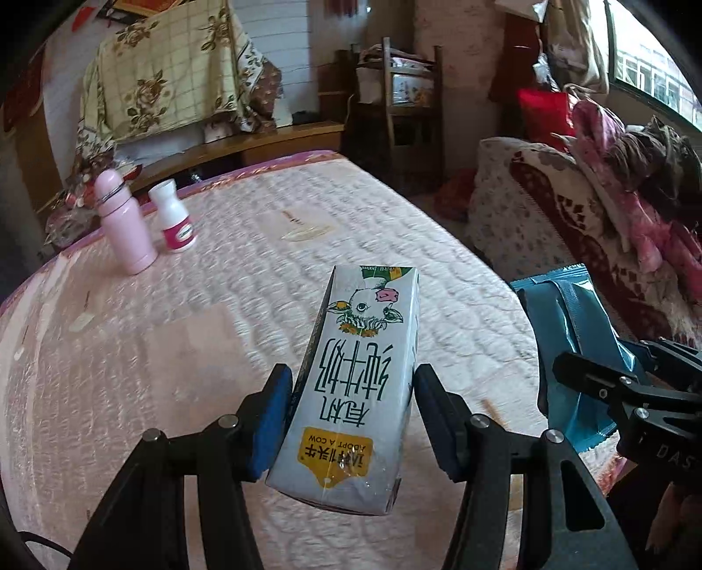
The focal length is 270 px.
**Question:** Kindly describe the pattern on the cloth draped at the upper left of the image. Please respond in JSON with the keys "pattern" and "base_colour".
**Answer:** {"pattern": "floral", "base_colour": "cream"}

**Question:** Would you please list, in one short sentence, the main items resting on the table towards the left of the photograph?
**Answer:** A pink bottle and a small white bottle with a pinkish-red label are resting on the table.

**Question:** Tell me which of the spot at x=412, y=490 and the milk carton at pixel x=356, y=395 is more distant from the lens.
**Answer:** The spot at x=412, y=490.

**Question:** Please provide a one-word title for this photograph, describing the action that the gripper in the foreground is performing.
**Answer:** Grasping

